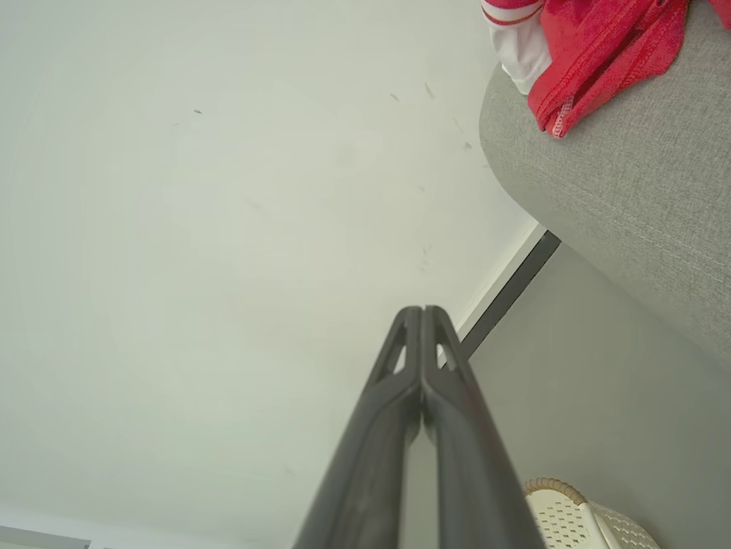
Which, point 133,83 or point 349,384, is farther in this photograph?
point 349,384

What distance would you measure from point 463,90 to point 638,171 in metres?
0.417

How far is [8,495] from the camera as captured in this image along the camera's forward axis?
2.998 ft

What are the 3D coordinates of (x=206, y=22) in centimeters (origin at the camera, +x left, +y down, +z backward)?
(18.5, -30.0, -55.1)

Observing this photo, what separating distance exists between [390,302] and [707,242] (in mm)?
577

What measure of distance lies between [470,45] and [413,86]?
0.301ft

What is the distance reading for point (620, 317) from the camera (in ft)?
1.803

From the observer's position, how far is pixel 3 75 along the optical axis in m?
0.566

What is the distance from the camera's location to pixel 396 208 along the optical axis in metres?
0.660

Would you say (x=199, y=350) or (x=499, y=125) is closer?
(x=499, y=125)

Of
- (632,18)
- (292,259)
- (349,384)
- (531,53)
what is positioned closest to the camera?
(632,18)

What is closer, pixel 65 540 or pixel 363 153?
pixel 363 153

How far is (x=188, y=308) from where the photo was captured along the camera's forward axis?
2.406ft

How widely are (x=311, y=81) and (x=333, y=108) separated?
4.1 cm

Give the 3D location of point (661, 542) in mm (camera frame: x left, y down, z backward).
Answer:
(-328, 300, -387)

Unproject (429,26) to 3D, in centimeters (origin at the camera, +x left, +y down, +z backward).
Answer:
(-8.5, -32.0, -54.9)

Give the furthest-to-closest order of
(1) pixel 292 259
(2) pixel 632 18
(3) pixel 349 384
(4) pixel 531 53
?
(3) pixel 349 384
(1) pixel 292 259
(4) pixel 531 53
(2) pixel 632 18

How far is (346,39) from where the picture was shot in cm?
55.8

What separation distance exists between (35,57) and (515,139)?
1.865ft

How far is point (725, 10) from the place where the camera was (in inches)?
6.38

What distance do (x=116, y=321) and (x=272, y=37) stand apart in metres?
0.498

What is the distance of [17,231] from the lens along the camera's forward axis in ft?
2.162

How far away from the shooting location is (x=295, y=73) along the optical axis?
1.893ft
